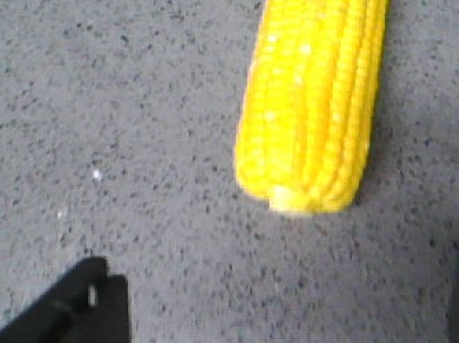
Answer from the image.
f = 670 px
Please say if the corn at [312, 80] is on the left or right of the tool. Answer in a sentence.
Horizontally, the corn is offset from the gripper to the right.
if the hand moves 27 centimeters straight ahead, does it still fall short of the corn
no
